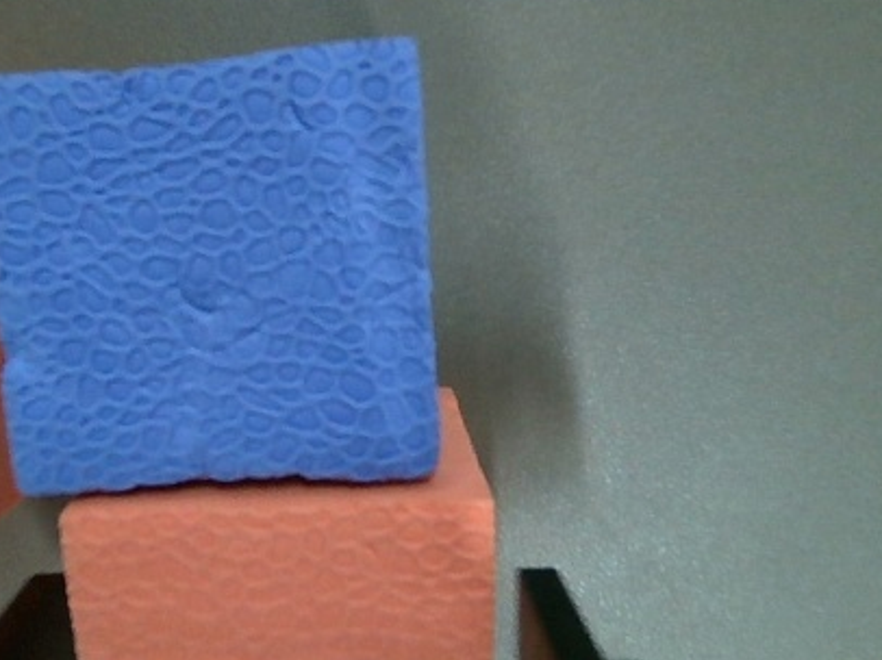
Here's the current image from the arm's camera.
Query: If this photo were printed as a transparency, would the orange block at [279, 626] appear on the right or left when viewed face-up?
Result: left
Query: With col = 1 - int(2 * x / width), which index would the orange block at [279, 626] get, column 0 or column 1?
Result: column 1
